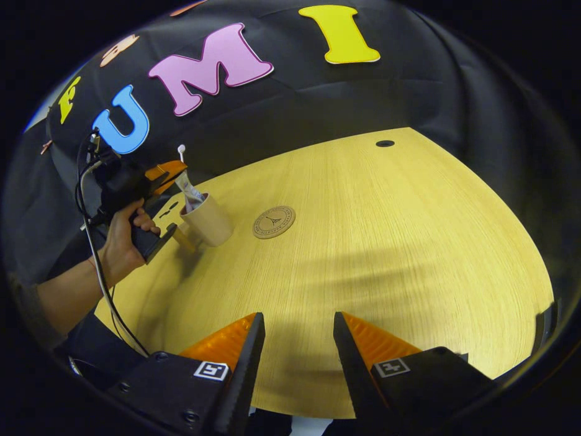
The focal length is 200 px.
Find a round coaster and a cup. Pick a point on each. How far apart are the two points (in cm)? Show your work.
Round coaster: at (275, 221), depth ≈ 38.1 cm
Cup: at (207, 219), depth ≈ 36.9 cm
Offset across the image ≈ 13.9 cm
Depth offset = 38.1 − 36.9 = 1.2 cm
Total distance = √(offset across the image² + depth offset²) = √(13.9² + 1.2²) = 14.0 cm
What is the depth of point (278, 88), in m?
0.442
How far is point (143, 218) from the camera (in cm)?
25.1
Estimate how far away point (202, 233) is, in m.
0.382
